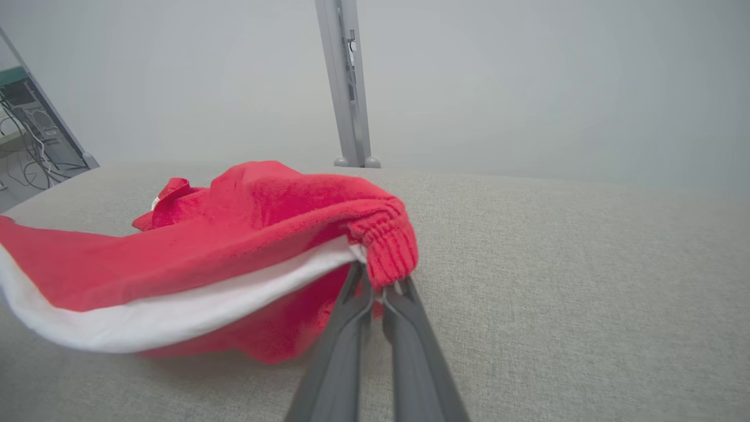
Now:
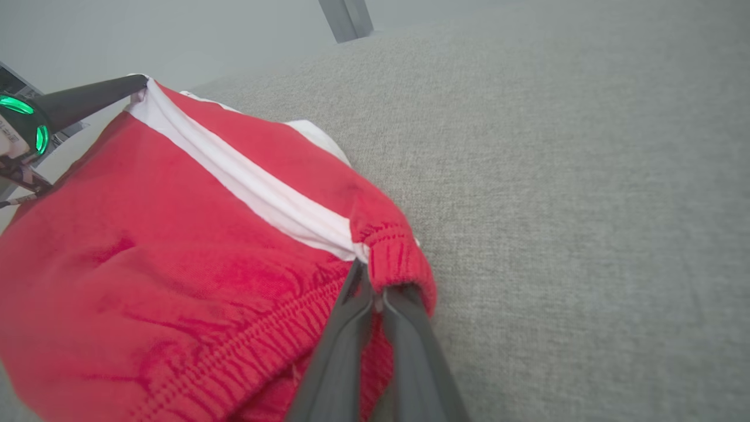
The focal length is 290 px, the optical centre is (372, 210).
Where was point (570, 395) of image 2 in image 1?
[461, 341]
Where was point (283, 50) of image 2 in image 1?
[299, 151]
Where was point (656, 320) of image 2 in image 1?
[495, 319]
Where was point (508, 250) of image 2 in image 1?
[443, 289]
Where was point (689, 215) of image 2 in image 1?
[515, 285]
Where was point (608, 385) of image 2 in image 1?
[475, 338]
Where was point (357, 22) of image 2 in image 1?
[360, 143]
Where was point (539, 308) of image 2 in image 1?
[453, 311]
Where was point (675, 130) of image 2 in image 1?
[519, 251]
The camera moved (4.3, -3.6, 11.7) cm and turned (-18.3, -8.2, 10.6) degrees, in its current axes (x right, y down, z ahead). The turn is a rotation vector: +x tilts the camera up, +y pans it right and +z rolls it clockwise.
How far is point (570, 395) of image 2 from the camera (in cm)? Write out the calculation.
Same point in image 1: (461, 341)
Lens distortion: too large to triangulate
Depth by eye ≈ 6.9 cm
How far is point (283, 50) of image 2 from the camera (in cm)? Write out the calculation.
Same point in image 1: (299, 151)
Lens distortion: small
With the camera's turn undone = (299, 151) rotated by (18.3, 8.2, -10.6) degrees = (317, 61)
Parallax in x = 317 - 283 = 34 px
Pixels from centre = 317 - 372 = -55 px
Depth = (focal length · move right - pixels from centre · move ahead) / parallax = (290 · 4.3 - (-55) · 11.7) / 34 = (1247 - (-643.5)) / 34 = 1890.5 / 34 = 55.6 cm
